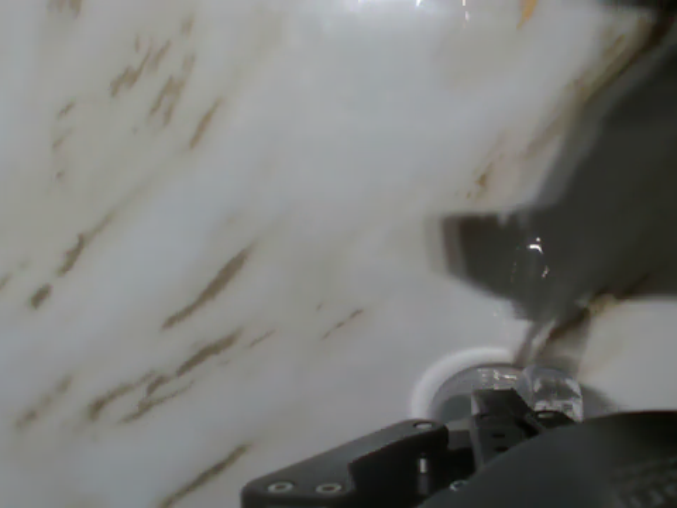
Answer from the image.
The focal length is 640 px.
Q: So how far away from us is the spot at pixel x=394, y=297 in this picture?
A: In this image, the depth of the spot at pixel x=394, y=297 is roughly 0.31 metres.
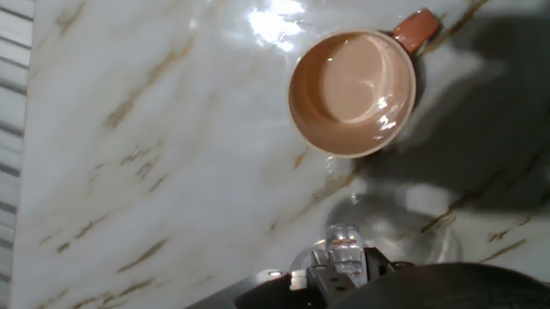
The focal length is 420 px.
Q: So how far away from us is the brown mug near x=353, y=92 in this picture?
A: In this image, the depth of the brown mug near x=353, y=92 is roughly 0.37 metres.
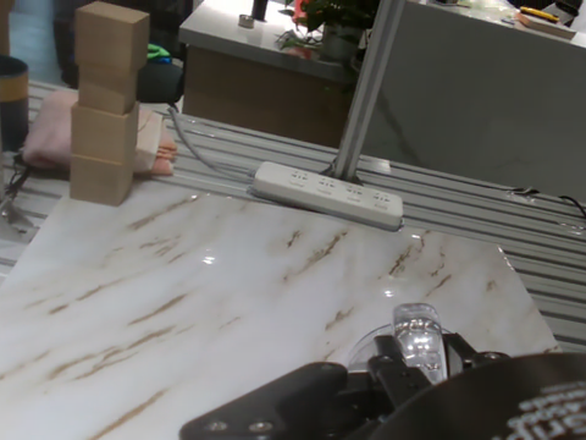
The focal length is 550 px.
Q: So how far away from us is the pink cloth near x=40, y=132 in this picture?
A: In this image, the depth of the pink cloth near x=40, y=132 is roughly 0.74 metres.
